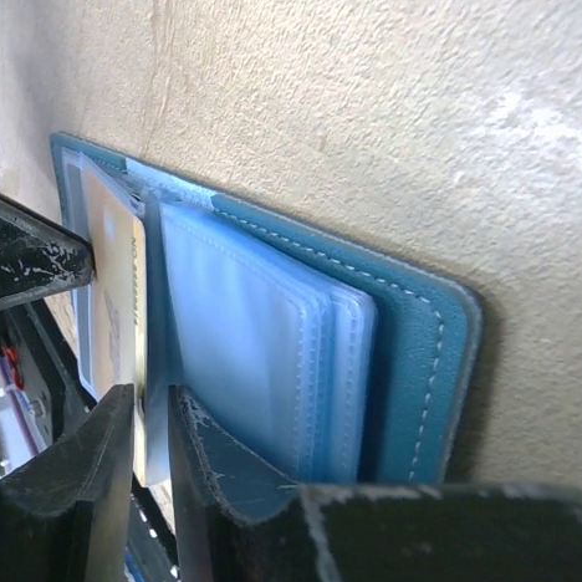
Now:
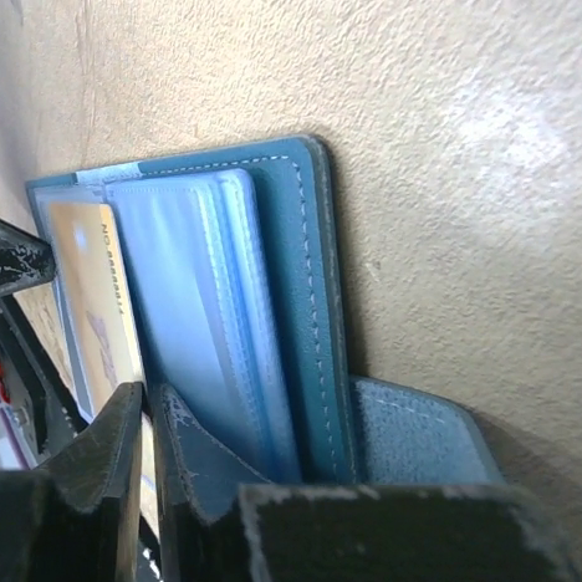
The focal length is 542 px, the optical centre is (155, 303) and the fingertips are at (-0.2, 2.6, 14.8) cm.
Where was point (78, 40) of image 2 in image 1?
[154, 11]
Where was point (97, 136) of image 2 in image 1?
[167, 129]
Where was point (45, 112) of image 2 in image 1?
[95, 92]
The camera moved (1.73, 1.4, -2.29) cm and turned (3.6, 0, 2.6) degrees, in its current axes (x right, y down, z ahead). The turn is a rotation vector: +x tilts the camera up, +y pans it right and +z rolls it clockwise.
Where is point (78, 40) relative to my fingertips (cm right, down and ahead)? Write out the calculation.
In image 1: (154, 11)
Lens distortion: small
Without the rotation = (154, 11) rotated by (-3.6, 0, -2.6) degrees = (142, 54)
Parallax in x = 142 - 78 = 64 px
Pixels from centre = 142 - 155 = -13 px
Depth = (focal length * move right - pixels from centre * move ahead) / parallax = (542 * 1.73 - (-13) * (-2.29)) / 64 = (937.66 - 29.77) / 64 = 907.89 / 64 = 14.2 cm
Right of the camera = (x - centre x) * depth / focal length = (78 - 155) * 14.2 / 542 = -2.0 cm
Down from the camera = (y - centre y) * depth / focal length = (40 - 303) * 14.2 / 542 = -6.9 cm
From the fingertips = (right, down, depth) - fingertips = (-2.0, -6.9, 14.2) - (-0.2, 2.6, 14.8) = (-1.8, -9.5, -0.6) cm
Between the fingers? no
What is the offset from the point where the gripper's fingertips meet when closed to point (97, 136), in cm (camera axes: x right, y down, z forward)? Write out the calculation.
In image 1: (167, 129)
Lens distortion: small
Without the rotation = (167, 129) rotated by (-3.6, 0, -2.6) degrees = (160, 166)
Parallax in x = 160 - 97 = 63 px
Pixels from centre = 160 - 155 = 5 px
Depth = (focal length * move right - pixels from centre * move ahead) / parallax = (542 * 1.73 - 5 * (-2.29)) / 63 = (937.66 - (-11.45)) / 63 = 949.11 / 63 = 15.1 cm
Right of the camera = (x - centre x) * depth / focal length = (97 - 155) * 15.1 / 542 = -1.6 cm
Down from the camera = (y - centre y) * depth / focal length = (136 - 303) * 15.1 / 542 = -4.7 cm
From the fingertips = (right, down, depth) - fingertips = (-1.6, -4.7, 15.1) - (-0.2, 2.6, 14.8) = (-1.4, -7.3, 0.3) cm
Between the fingers? no
